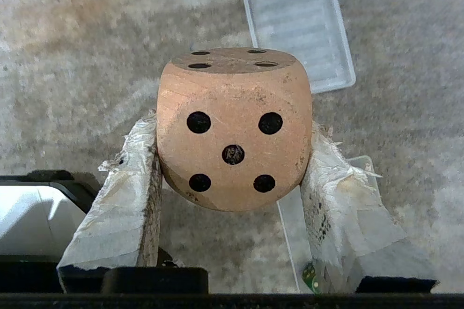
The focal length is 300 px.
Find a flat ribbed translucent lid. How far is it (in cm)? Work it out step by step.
Pixel: (298, 24)
Edge pixels: (252, 40), (342, 20)
Span in pixels = √((342 − 252)² + (40 − 20)²) = 92 px
True span ≈ 18.9 cm
Depth = focal length × true span ÷ span in pixels = 300 × 18.9 ÷ 92 = 61.6 cm
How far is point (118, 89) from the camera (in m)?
0.645
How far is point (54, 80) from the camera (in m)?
0.656
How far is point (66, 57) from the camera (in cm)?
65.6
